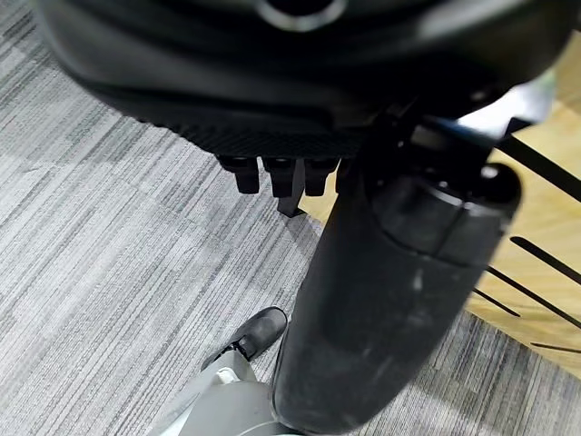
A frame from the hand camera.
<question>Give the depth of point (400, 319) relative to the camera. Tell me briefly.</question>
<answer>Maybe 0.062 m.</answer>
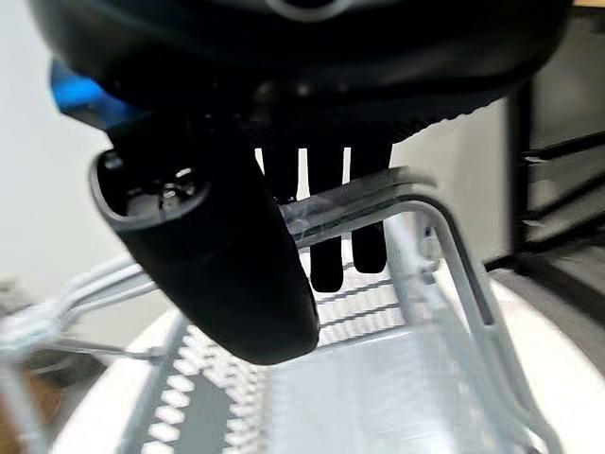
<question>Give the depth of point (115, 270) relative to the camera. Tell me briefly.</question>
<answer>Maybe 0.133 m.</answer>
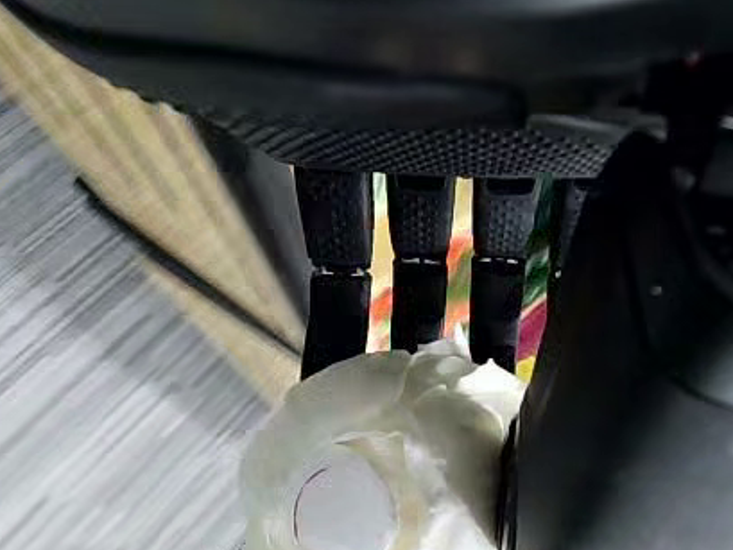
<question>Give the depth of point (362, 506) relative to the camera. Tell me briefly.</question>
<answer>Maybe 0.079 m.</answer>
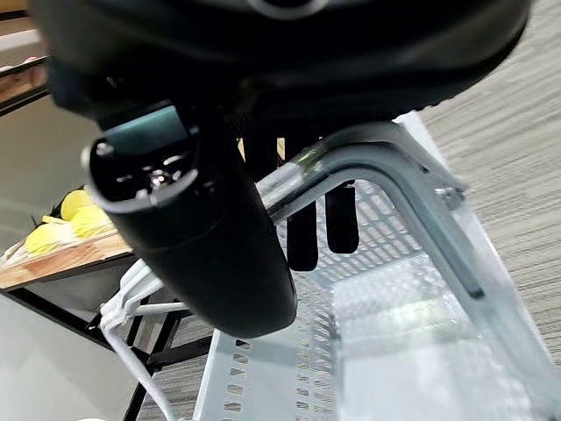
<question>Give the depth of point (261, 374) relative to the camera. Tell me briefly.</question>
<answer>Maybe 0.268 m.</answer>
